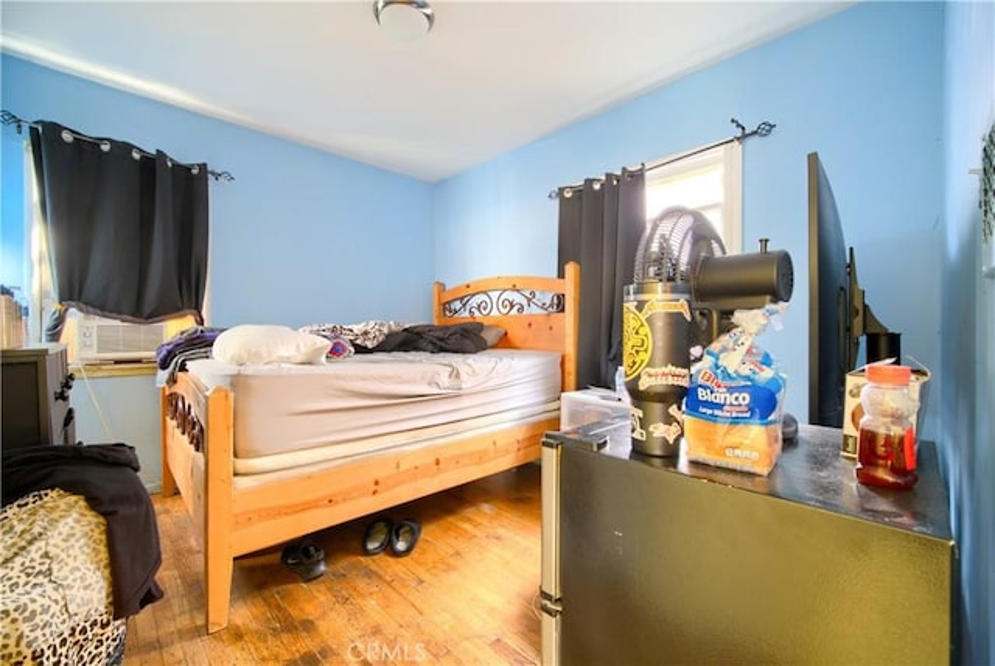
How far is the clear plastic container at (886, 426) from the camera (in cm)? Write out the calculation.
Endpoints: (892, 363), (885, 488)
True span ~ 17.1 cm
Span in pixels = sqrt((892 - 885)**2 + (488 - 363)**2) = 125 px
Focal length ~ 410 px
Distance = focal length * true span / span in pixels = 410 * 17.1 / 125 = 56.1 cm
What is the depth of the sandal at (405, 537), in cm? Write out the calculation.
Endpoints: (405, 519), (405, 556)
True span ~ 16.8 cm
Span in pixels = 556 - 519 = 37 px
Distance = focal length * true span / span in pixels = 410 * 16.8 / 37 = 186.2 cm
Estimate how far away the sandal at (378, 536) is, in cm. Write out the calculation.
Endpoints: (376, 519), (376, 554)
True span ~ 15.8 cm
Span in pixels = 554 - 519 = 35 px
Distance = focal length * true span / span in pixels = 410 * 15.8 / 35 = 185.1 cm
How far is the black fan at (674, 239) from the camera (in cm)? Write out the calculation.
Endpoints: (636, 251), (726, 250)
True span ~ 17.8 cm
Span in pixels = sqrt((726 - 636)**2 + (251 - 250)**2) = 90 px
Distance = focal length * true span / span in pixels = 410 * 17.8 / 90 = 81.1 cm
